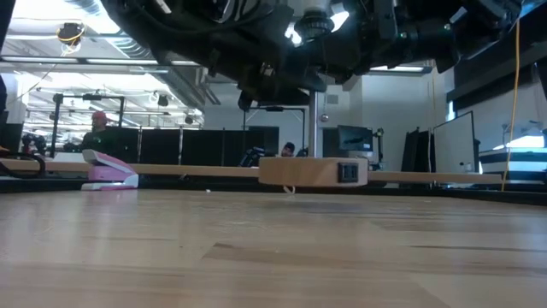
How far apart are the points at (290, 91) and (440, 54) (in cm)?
20.8
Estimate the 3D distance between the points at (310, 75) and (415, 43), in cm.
14.4
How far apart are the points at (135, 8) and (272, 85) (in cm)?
18.9
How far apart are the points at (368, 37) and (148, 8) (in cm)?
26.3
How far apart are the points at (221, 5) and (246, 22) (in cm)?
3.7
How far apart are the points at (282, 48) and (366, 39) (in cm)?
10.1
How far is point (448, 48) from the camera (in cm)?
36.9
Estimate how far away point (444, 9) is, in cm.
38.2
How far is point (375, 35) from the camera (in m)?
0.293
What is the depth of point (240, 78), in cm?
35.2
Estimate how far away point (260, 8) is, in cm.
35.7
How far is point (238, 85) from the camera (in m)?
0.374
